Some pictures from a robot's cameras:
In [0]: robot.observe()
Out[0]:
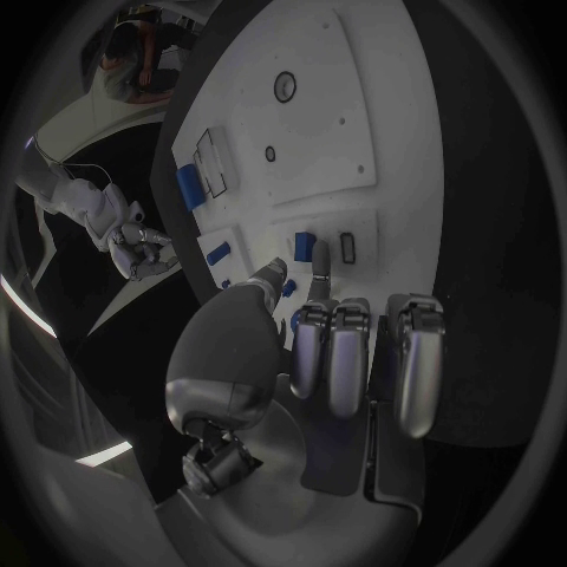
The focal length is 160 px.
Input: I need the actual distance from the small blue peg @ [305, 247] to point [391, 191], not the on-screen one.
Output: approximately 8 centimetres
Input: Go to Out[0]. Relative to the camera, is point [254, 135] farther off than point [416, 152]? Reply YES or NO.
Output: YES
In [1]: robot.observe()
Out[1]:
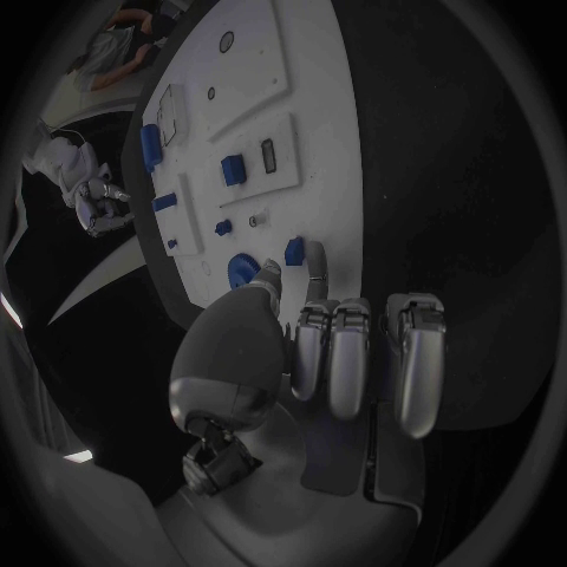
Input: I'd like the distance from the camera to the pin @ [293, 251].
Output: approximately 14 centimetres
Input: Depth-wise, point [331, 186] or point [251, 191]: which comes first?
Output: point [331, 186]
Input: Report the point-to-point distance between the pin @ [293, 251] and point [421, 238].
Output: approximately 11 centimetres
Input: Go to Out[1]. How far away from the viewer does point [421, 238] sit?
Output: approximately 10 centimetres
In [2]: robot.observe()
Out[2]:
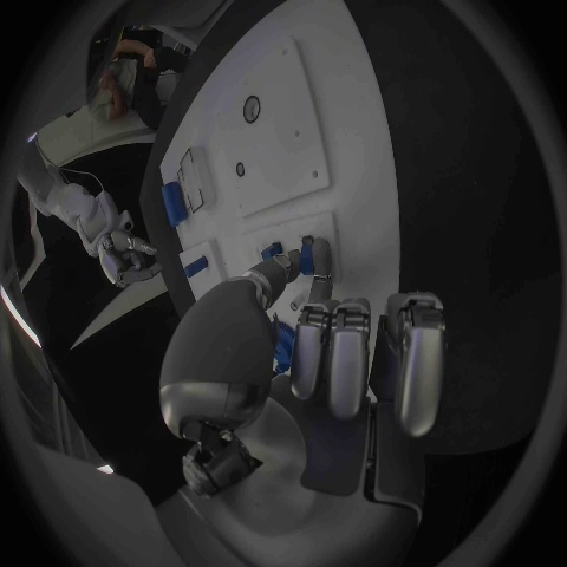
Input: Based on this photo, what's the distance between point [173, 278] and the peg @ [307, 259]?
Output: approximately 51 centimetres
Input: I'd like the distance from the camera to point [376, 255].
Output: approximately 12 centimetres
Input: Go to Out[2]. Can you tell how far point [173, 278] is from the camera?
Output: approximately 45 centimetres
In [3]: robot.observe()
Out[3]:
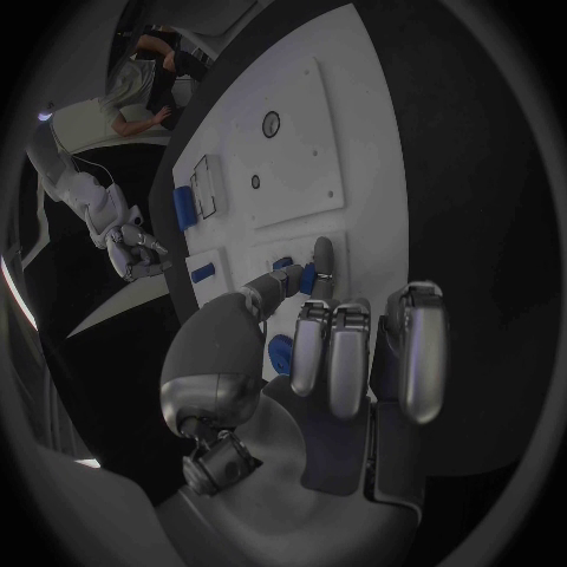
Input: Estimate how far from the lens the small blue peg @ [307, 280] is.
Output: approximately 13 centimetres
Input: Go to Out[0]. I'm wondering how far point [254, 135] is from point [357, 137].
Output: approximately 10 centimetres
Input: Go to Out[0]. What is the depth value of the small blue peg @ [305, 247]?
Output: approximately 14 centimetres
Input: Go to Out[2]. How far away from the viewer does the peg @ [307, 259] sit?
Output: approximately 13 centimetres
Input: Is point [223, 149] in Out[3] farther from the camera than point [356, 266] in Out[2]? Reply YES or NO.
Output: YES
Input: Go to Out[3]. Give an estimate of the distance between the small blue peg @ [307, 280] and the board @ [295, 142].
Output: approximately 10 centimetres
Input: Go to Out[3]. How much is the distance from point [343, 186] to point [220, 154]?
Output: approximately 17 centimetres
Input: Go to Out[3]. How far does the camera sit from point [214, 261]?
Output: approximately 24 centimetres
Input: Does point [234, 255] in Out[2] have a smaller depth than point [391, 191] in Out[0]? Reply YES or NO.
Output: NO
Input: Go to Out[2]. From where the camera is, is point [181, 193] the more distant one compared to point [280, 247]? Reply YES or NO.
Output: YES
